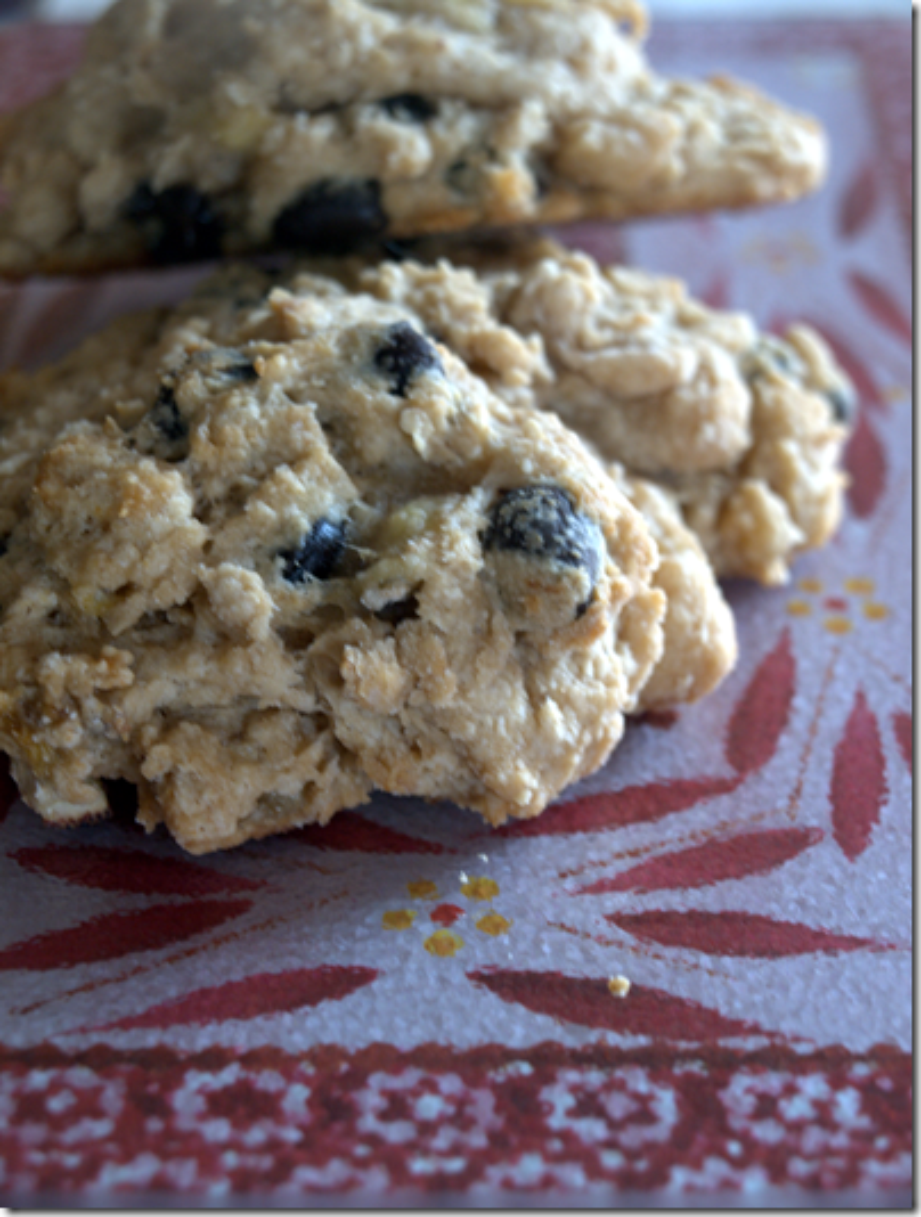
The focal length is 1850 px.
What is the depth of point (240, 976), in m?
0.193
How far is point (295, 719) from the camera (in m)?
0.199
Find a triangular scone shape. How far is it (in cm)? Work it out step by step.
Location: (648, 386)
Edges: (324, 263), (840, 491)
Size in the image = sqrt((840 - 324)^2 + (491 - 263)^2) = 564 px
Physical size: about 7.2 cm
Depth = focal length * physical size / size in the image = 1850 * 7.2 / 564 = 23.6 cm
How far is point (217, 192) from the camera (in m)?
0.237
